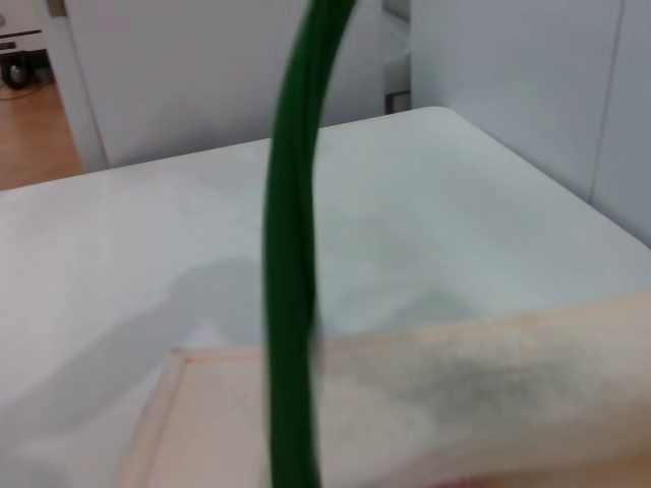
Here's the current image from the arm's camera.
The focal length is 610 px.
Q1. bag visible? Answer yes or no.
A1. yes

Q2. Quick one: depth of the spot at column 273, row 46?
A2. around 78.9 cm

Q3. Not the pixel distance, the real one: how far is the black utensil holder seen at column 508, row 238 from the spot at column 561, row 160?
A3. no black utensil holder in view

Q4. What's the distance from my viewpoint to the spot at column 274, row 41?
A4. around 78.6 cm

